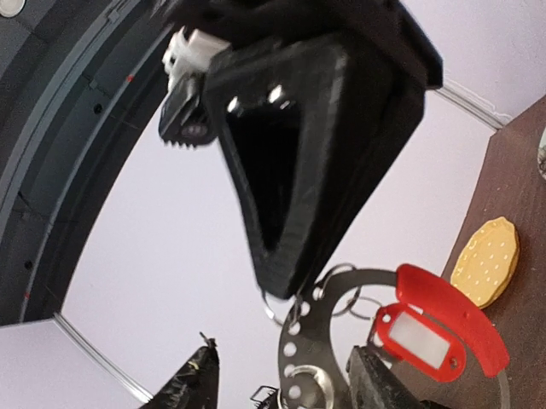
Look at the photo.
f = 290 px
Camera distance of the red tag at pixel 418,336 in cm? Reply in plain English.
It's about 9.9 centimetres away.

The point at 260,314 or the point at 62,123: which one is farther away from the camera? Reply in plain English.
I'd go with the point at 62,123.

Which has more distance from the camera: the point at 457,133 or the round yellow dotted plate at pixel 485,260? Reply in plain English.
The point at 457,133 sits farther back.

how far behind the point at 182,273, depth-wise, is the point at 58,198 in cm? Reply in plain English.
Around 141.8 centimetres, I think.

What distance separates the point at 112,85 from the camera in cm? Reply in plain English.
That's 217.5 centimetres.

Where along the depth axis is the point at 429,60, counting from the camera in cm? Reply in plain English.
The depth is 9.2 centimetres.

